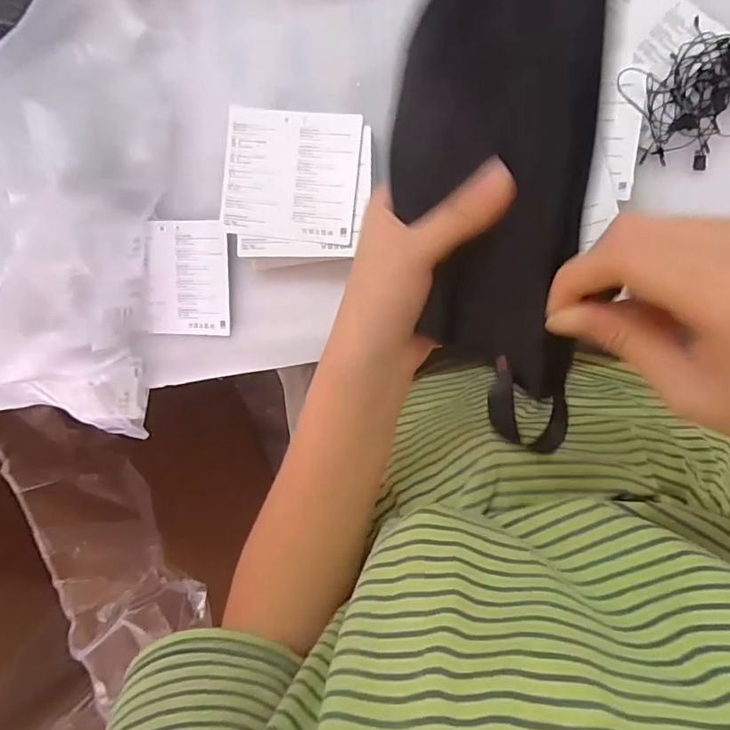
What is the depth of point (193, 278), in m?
0.41
